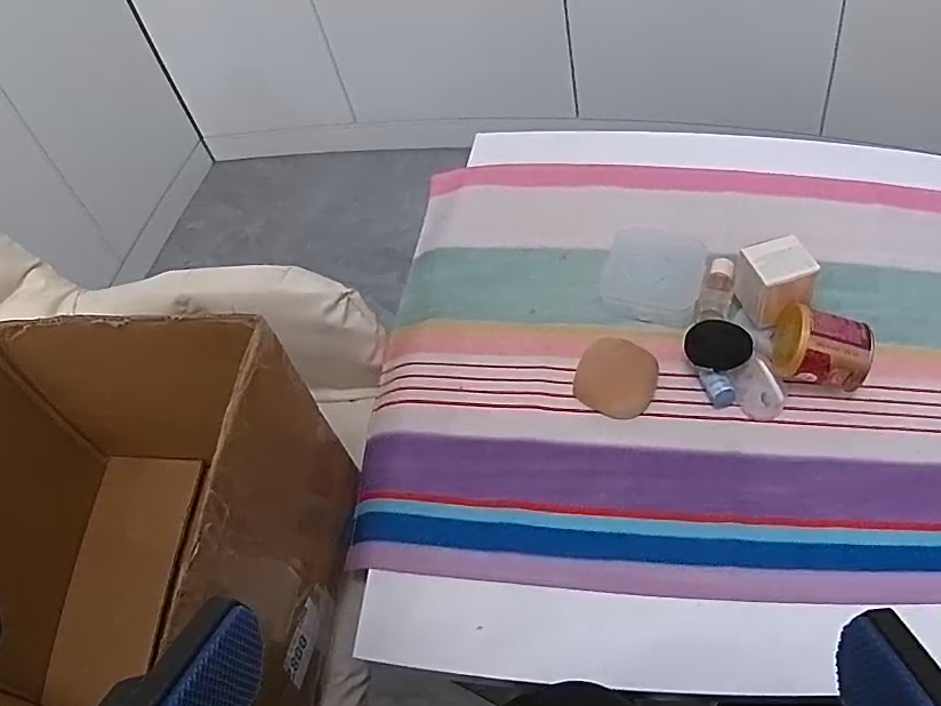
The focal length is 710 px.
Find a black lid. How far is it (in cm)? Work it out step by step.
Position in the image: (715, 343)
Edge pixels: (683, 346), (753, 346)
Size in pixels = 753 − 683 = 70 px
Physical size ≈ 5.5 cm
Depth = focal length × physical size ÷ size in pixels = 710 × 5.5 ÷ 70 = 55.8 cm
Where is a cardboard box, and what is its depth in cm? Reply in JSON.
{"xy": [85, 512], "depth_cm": 57.9}
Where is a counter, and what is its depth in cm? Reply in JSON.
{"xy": [713, 638], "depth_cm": 44.9}
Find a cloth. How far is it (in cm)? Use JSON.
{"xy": [713, 489], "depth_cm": 50.1}
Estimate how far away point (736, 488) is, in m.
0.499
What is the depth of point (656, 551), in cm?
48.4
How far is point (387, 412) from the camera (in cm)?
56.6
